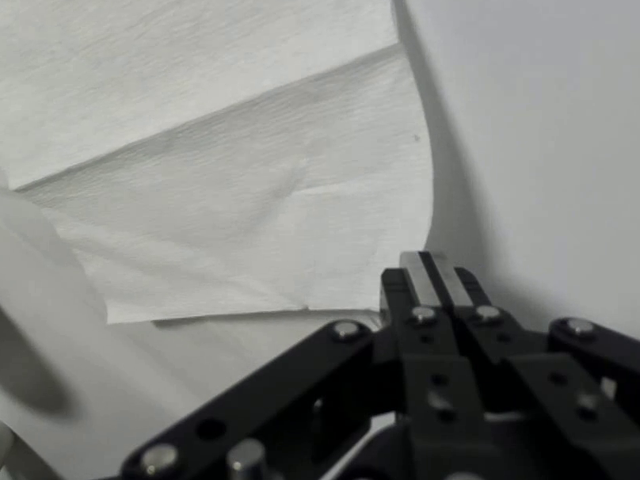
The estimated distance from point 268,97 to the napkin at 262,199 is 46 mm.
Point 529,287 and point 358,97 sit about 99 mm from each other.
Depth comparison of point 268,97 and the napkin at 262,199: the farther is the napkin at 262,199.
The photo places point 529,287 at a depth of 211 mm.
Looking through the camera, point 59,287 is about 323 mm away.
